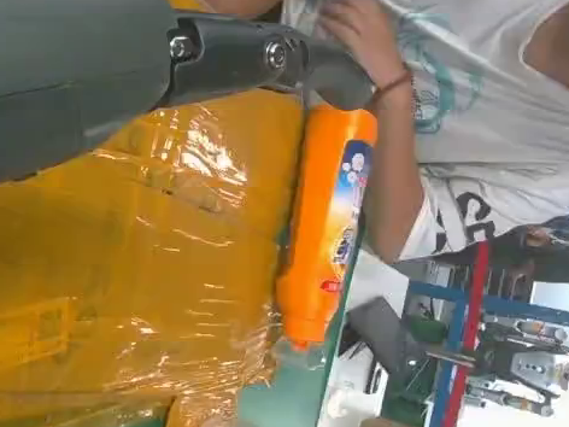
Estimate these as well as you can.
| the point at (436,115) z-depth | 25.8 inches |
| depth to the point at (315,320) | 21.7 inches |
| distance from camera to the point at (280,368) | 25.7 inches |
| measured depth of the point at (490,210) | 26.4 inches |
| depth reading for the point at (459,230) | 26.8 inches |
